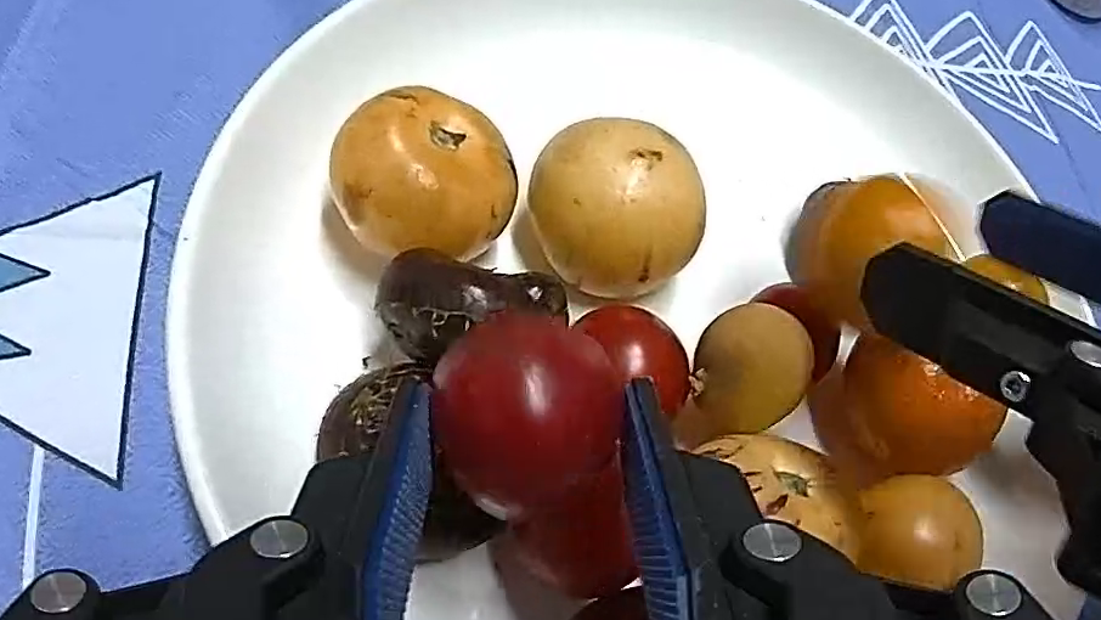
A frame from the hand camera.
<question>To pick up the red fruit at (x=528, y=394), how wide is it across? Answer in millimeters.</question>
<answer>31 millimeters</answer>
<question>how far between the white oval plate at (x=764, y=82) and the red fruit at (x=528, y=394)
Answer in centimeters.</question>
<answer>18 centimeters</answer>
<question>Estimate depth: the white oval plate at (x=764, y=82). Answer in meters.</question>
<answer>0.25 meters</answer>
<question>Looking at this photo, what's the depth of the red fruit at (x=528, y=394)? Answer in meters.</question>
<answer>0.11 meters</answer>
